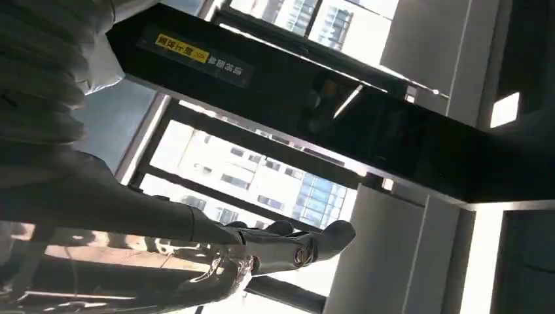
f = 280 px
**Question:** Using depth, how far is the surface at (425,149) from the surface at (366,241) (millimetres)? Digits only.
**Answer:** 2238

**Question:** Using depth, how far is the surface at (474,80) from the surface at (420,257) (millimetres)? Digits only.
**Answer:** 1975

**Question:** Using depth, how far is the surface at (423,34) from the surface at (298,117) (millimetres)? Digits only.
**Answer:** 3422

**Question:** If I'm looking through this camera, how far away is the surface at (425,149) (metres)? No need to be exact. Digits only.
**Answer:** 0.53

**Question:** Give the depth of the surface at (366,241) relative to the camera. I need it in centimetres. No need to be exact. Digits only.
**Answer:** 256

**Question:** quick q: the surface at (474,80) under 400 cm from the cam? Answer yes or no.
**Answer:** Yes

